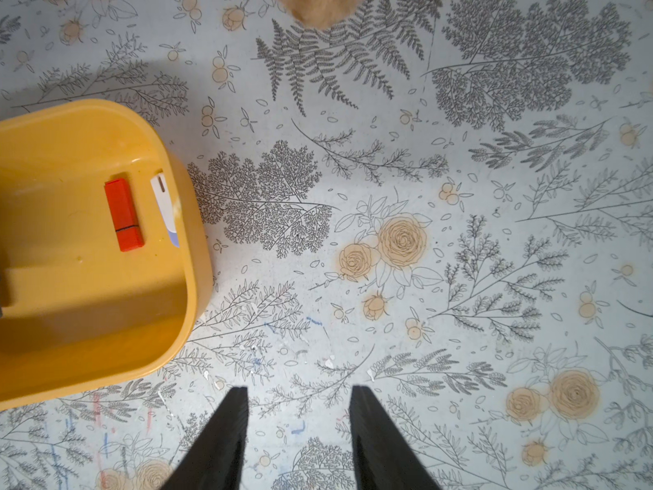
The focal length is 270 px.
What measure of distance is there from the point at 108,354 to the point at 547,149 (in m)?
0.376

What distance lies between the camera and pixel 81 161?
0.202 m

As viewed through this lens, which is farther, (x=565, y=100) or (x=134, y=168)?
(x=565, y=100)

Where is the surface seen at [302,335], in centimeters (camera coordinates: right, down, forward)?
(-2.2, 7.1, 23.3)

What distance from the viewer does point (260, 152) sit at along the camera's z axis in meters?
0.226

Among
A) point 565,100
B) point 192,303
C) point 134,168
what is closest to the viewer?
point 192,303

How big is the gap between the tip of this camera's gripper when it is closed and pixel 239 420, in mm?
22

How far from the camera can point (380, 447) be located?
2.71 inches

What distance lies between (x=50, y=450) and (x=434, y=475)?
340 mm

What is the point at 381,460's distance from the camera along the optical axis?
6.6 cm

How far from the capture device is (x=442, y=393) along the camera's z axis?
241 mm

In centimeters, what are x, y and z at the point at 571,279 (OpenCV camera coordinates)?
(19.8, 2.6, 24.5)

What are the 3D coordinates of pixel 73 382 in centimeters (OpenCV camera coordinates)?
(-16.3, 8.3, 16.0)

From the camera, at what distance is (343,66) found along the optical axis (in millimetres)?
228

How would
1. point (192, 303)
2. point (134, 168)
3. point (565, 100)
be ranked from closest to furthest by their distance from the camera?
point (192, 303)
point (134, 168)
point (565, 100)

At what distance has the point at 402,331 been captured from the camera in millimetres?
238

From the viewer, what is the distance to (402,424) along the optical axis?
0.787 ft

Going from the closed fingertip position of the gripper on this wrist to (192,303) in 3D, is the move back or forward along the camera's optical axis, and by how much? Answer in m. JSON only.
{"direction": "forward", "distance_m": 0.066}

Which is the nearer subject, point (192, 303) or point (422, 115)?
point (192, 303)

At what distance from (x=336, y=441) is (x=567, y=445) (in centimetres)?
19.0

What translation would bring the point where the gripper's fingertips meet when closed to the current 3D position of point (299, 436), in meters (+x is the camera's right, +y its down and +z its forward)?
(-0.015, 0.103, 0.140)

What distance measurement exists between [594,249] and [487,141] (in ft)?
0.389

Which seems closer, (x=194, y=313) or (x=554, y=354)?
(x=194, y=313)

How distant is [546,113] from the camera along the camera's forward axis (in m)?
0.240

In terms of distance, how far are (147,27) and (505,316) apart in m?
0.374

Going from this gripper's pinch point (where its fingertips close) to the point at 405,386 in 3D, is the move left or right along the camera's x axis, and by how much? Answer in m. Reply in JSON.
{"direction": "right", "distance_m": 0.075}

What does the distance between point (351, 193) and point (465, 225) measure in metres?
0.096
